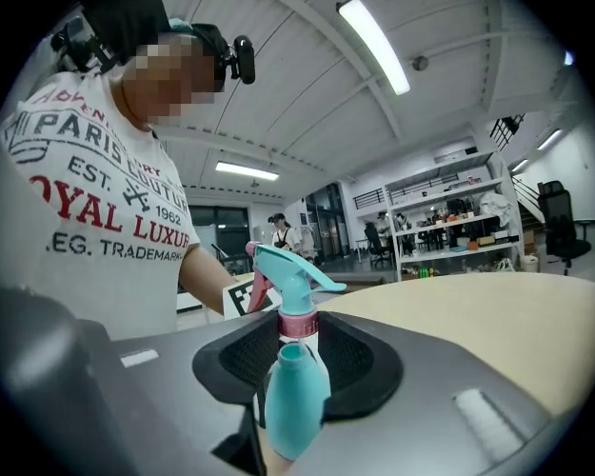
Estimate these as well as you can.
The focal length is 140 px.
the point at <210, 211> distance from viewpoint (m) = 3.69
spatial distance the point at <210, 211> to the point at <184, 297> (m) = 2.35
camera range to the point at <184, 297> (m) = 2.73
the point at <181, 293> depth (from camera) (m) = 2.70
